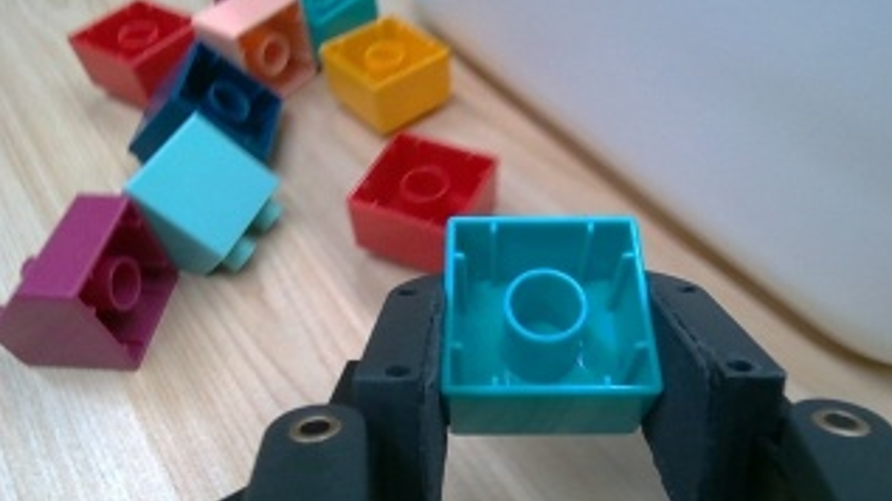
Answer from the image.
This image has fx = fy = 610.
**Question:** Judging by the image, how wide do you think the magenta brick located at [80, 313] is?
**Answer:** Around 3.4 cm across.

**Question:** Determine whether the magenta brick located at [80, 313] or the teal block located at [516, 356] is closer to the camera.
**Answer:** The teal block is closer to the camera.

